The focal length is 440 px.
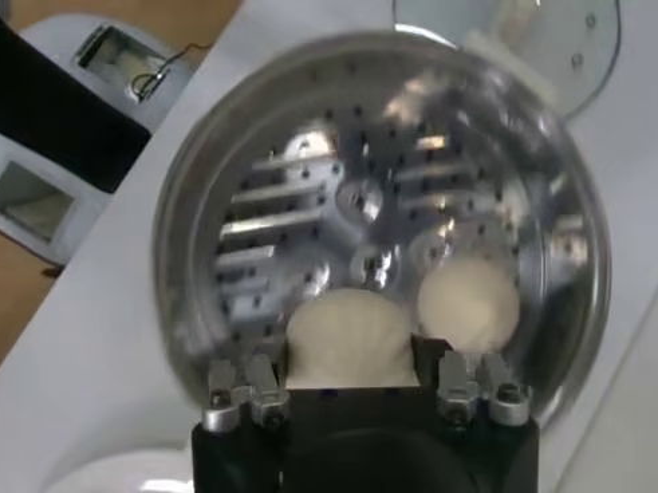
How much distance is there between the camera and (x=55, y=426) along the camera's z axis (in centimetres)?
47.0

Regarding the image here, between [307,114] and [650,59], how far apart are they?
1.584 ft

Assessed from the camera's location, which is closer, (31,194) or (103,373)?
(103,373)

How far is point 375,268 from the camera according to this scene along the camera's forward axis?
35.1 centimetres

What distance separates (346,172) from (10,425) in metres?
0.445

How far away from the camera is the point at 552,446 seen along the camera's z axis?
1.607ft

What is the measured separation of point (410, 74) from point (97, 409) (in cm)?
45.6

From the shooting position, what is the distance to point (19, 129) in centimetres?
80.0

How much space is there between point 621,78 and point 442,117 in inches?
13.91

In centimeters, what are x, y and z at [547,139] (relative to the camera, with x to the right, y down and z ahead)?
(14.4, -7.0, 28.8)

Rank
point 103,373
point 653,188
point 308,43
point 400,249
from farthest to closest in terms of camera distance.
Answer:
point 653,188
point 103,373
point 400,249
point 308,43

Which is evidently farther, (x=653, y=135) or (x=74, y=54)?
(x=74, y=54)

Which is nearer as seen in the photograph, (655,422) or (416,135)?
(416,135)

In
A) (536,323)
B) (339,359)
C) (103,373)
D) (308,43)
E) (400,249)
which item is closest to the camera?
(339,359)

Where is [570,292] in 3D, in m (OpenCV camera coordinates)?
(0.165, 0.032, 0.296)

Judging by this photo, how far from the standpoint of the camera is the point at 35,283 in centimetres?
124.1

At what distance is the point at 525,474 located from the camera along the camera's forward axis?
0.130m

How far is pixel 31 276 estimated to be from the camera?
4.076 ft

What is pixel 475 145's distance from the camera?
346 mm

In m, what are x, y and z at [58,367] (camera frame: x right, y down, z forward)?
(-0.291, 0.130, 0.476)

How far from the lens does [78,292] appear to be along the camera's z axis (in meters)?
0.485

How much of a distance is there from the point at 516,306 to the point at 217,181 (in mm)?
235

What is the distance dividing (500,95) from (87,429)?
20.04 inches
